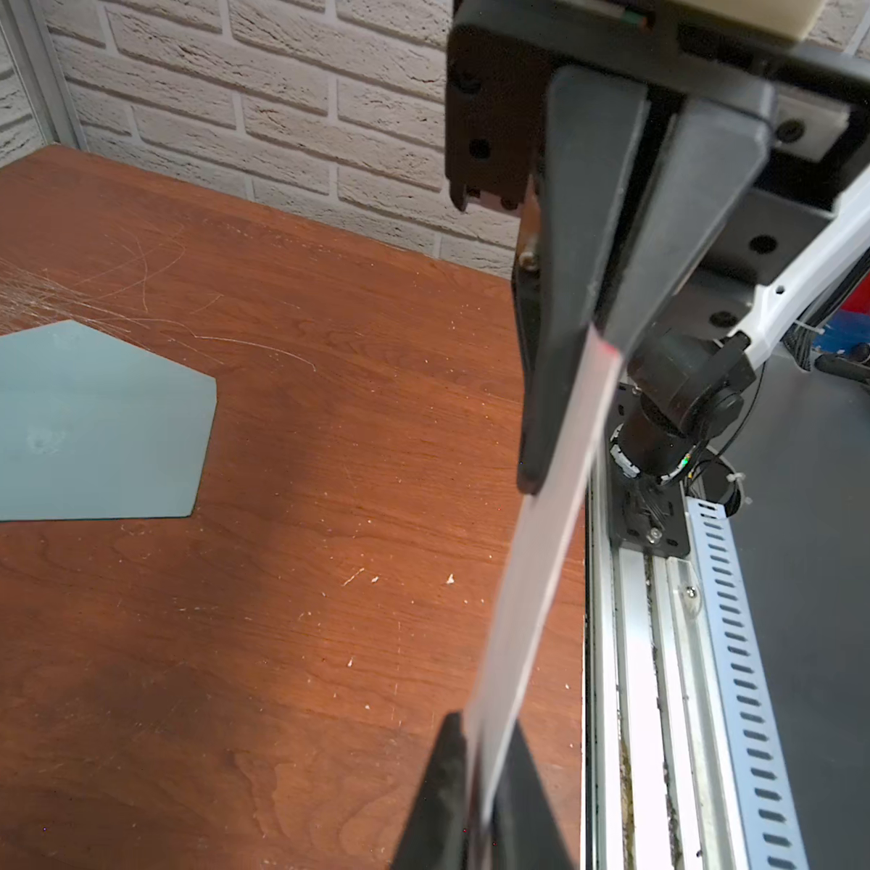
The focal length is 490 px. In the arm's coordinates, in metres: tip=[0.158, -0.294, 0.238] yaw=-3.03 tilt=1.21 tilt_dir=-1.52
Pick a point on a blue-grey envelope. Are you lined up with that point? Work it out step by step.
Blue-grey envelope: pixel (22, 437)
Spot straight below the gripper: (475, 737)
Gap right in the image ≈ -0.303 m
Gap up in the image ≈ 0.230 m
Image right, in the arm's axes = (cos(yaw), sin(yaw)) = (cos(-3.03), sin(-3.03)) = (-0.994, -0.111)
Image up, in the arm's axes = (-sin(yaw), cos(yaw)) = (0.111, -0.994)
Move = gap right × image right + gap up × image up = -0.303 × (-0.994, -0.111) + 0.230 × (0.111, -0.994) = (0.327, -0.195) m
Target = tip + move = (0.158, -0.294) + (0.327, -0.195) = (0.485, -0.489) m
Length of the move = √(0.327² + (-0.195)²) = 0.381 m
Lined up (within 0.02 m)? 0.381 ≥ 0.02, so no
